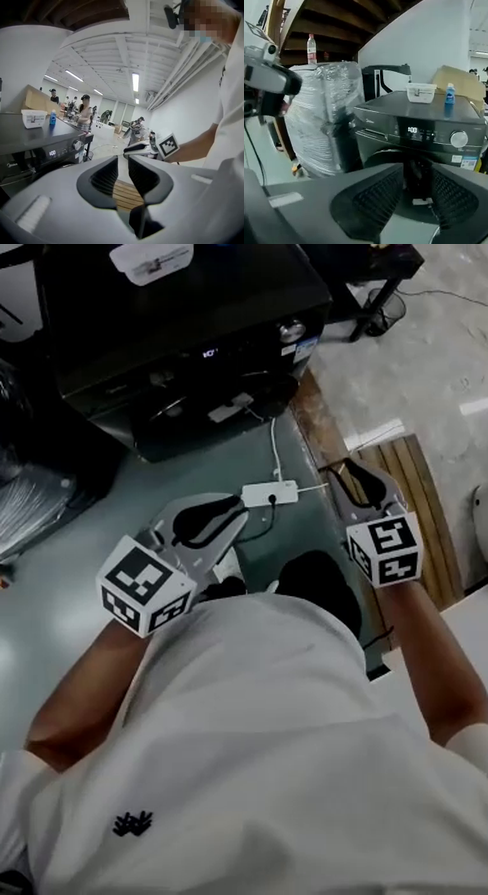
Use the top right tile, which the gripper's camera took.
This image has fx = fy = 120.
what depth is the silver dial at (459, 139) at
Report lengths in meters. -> 0.318 m
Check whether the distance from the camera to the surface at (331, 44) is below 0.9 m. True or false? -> false
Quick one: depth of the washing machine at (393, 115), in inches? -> 18.2 in
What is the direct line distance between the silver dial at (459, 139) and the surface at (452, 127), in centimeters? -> 5.0 cm
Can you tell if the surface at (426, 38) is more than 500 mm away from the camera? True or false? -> true
